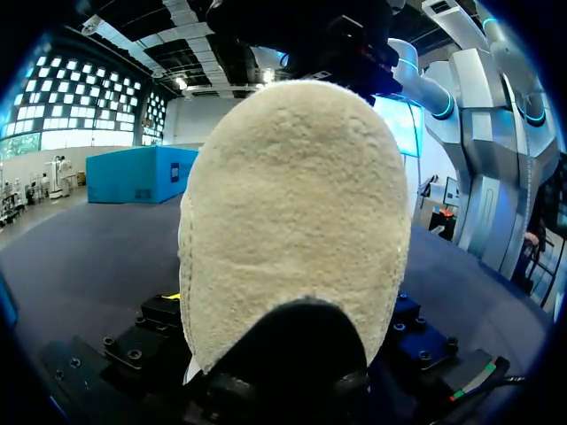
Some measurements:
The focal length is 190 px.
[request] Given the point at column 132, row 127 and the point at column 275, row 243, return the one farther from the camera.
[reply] the point at column 132, row 127
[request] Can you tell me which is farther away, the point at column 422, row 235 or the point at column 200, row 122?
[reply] the point at column 200, row 122
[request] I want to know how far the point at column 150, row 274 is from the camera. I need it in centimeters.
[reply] 14.3 centimeters
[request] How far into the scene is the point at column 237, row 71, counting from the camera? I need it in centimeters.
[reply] 427.8 centimeters
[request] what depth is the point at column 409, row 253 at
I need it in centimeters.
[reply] 23.2 centimeters
